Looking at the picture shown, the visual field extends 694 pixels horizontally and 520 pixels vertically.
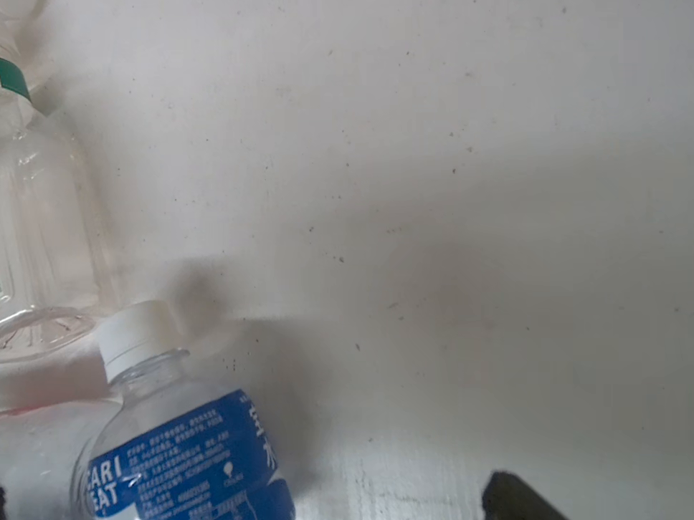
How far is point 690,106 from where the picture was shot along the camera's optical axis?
19.1 cm

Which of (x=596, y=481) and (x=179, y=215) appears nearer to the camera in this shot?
(x=596, y=481)

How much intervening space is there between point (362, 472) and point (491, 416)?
0.051m

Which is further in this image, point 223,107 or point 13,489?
point 223,107

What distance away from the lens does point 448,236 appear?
197 millimetres

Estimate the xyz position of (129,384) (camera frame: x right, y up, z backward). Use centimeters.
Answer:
(-7.9, -4.2, -16.4)

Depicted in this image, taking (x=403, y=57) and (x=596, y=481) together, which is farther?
(x=403, y=57)

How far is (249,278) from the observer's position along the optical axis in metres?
0.206

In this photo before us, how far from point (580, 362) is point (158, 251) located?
0.170 metres

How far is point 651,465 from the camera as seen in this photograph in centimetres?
18.2

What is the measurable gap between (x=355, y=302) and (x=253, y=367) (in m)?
0.050

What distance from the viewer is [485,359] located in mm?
192

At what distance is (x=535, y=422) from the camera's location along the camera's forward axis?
18.8 cm

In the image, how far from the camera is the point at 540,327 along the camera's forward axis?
7.49 inches

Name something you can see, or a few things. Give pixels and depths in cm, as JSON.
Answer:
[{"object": "blue-label bottle", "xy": [195, 481], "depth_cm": 14.5}]

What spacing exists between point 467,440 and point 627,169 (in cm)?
10.6

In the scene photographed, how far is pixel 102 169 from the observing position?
0.222 metres

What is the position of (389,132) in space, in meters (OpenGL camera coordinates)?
(0.016, 0.049, -0.204)
